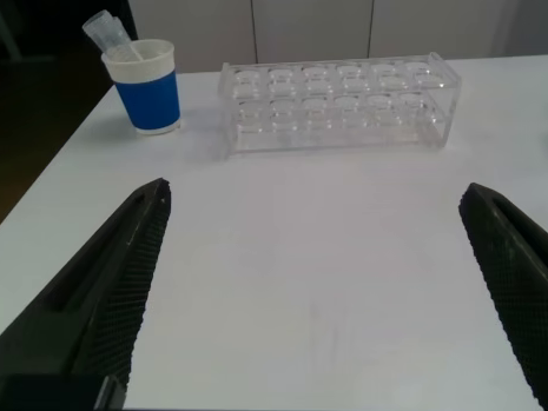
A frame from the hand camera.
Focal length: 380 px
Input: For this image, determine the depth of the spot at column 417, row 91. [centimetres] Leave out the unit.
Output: 37.2
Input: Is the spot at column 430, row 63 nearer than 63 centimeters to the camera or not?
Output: yes
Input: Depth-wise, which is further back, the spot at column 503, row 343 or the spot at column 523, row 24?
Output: spot at column 523, row 24
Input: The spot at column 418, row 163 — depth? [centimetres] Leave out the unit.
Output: 38.6
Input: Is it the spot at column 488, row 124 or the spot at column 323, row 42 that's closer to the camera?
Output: spot at column 488, row 124
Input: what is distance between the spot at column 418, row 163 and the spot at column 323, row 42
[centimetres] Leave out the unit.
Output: 107.5
